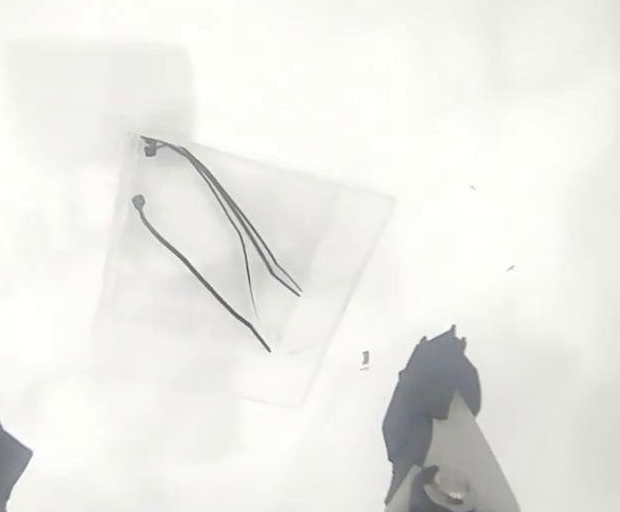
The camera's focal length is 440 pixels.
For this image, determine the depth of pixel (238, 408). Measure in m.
Roughly 0.230 metres
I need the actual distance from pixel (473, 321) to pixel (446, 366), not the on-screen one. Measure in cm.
Roughly 14.2 centimetres
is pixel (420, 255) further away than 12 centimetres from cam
Yep
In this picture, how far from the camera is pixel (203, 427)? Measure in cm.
Roughly 22.8 centimetres
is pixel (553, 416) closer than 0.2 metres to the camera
Nope
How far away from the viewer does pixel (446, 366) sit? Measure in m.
Roughly 0.115 metres
